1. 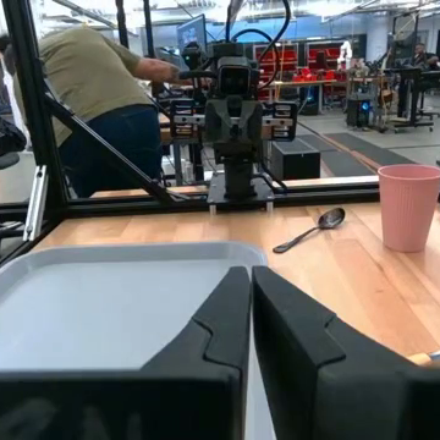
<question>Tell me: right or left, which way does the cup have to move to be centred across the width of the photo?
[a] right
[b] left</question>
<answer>[b]</answer>
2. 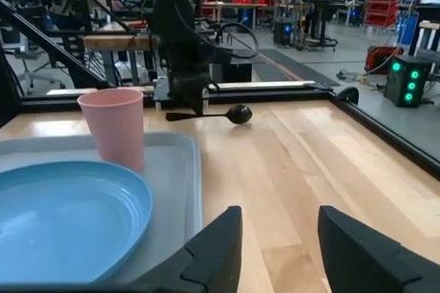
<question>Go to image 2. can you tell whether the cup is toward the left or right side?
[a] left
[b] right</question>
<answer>[a]</answer>
